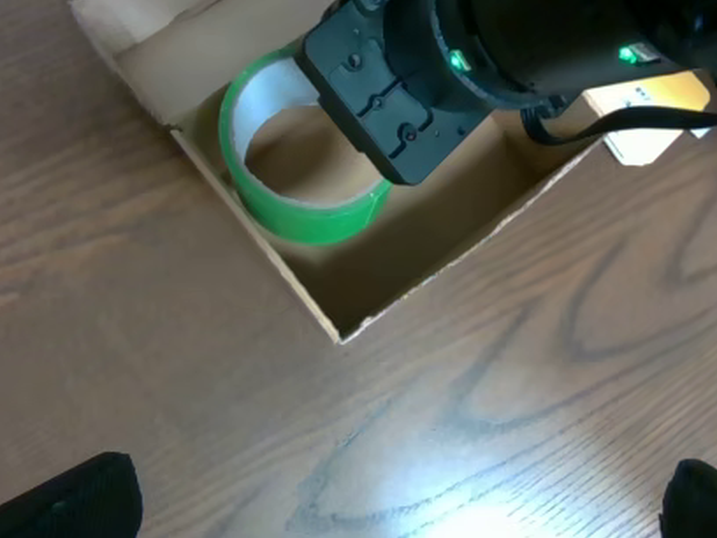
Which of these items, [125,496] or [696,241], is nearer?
[125,496]

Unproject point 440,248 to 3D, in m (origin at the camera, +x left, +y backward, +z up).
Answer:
(-0.057, -0.389, 0.014)

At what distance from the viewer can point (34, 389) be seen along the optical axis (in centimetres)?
36.4

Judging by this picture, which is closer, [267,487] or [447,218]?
[267,487]

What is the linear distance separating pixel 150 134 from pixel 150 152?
12 mm

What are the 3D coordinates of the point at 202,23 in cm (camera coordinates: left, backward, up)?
(10.4, -39.9, 16.6)

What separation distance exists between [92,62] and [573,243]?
35.0 centimetres

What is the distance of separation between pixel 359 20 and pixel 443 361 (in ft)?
0.798

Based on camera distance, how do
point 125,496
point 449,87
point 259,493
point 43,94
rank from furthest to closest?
point 43,94, point 259,493, point 449,87, point 125,496

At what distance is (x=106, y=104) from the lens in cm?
39.0

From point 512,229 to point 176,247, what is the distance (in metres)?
0.227

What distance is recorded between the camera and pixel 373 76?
20.1 cm

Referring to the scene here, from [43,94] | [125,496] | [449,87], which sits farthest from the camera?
[43,94]

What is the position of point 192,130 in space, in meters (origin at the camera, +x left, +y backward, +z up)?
(0.108, -0.387, 0.090)

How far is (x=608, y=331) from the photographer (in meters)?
0.392

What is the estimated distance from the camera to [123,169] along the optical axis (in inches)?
15.15

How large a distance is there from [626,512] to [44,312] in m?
0.407

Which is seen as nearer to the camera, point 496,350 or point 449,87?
point 449,87

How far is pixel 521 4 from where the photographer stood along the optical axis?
14.0 centimetres

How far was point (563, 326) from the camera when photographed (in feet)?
1.280

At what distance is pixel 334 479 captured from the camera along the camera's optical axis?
368mm

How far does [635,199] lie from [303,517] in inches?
12.62

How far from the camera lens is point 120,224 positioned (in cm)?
38.0
